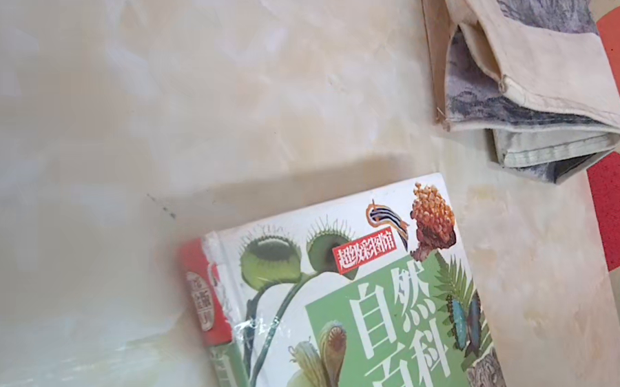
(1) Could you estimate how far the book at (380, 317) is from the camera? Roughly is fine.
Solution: 24 cm
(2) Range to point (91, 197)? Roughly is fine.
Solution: 20 cm
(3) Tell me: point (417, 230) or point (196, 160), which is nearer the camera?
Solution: point (196, 160)
